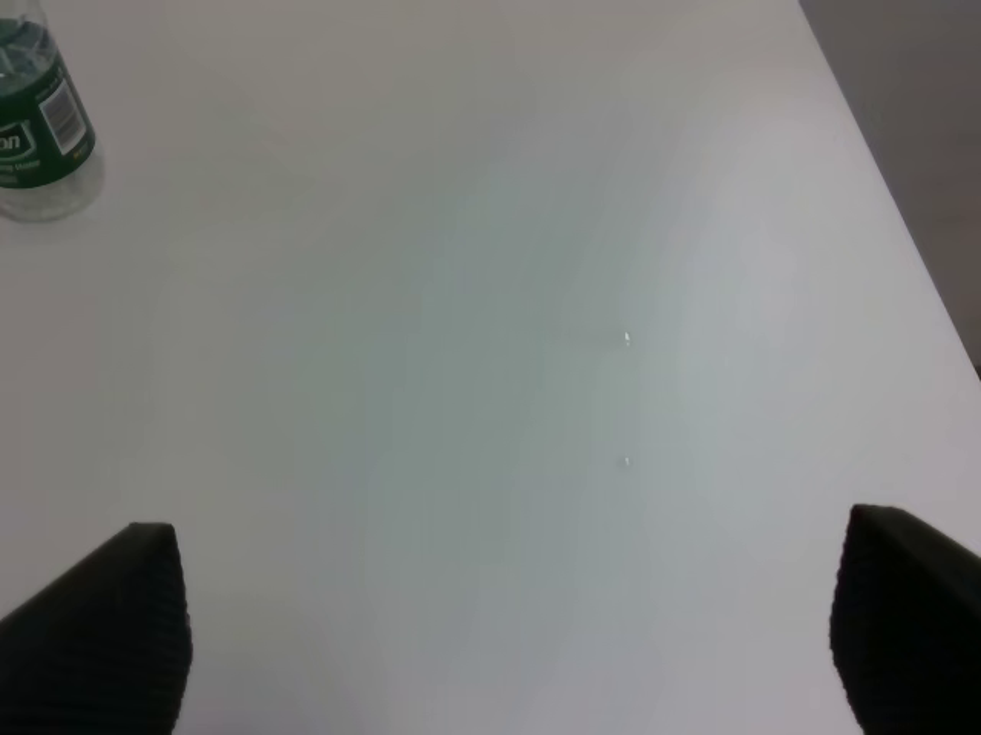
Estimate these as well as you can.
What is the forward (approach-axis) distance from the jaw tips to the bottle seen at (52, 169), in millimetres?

I'd say 345 mm.

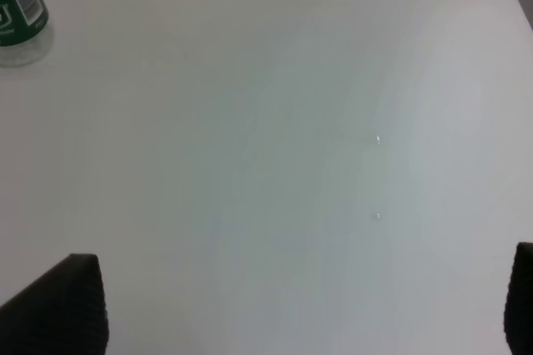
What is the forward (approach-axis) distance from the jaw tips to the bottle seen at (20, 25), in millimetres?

I'd say 341 mm.

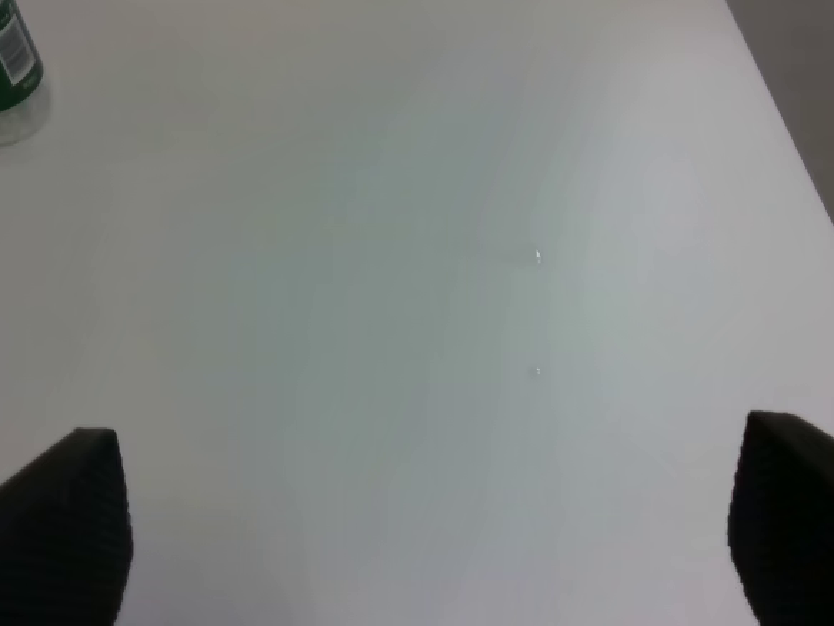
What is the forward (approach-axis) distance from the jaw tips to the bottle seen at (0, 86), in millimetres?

I'd say 342 mm.

